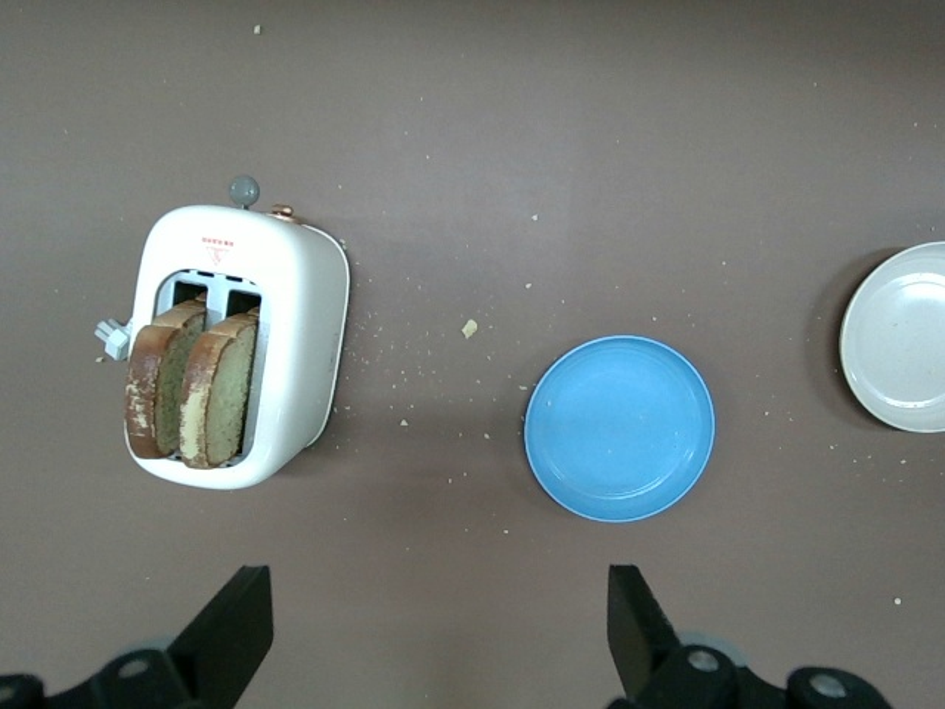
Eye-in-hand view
If the blue plate at pixel <617, 420> stays put, which way does the bread slice at pixel <166, 340> go to reach it, right or left?
A) left B) right
Answer:
B
In image coordinates, is the toaster at pixel <270, 265> located right or left of the blue plate at pixel <617, 420>?
A) left B) right
Answer:
A
To end up at the bread slice at pixel <166, 340>, does the blue plate at pixel <617, 420> have to move farther from the camera or closer to it?
A) farther B) closer
Answer:
B
On the screen, which way vertically is the blue plate at pixel <617, 420> from the toaster at pixel <270, 265>? Up or down?
A) down B) up
Answer:
A
Is a finger opening of 300 mm wide enough for the blue plate at pixel <617, 420>?
A) Yes B) No
Answer:
A
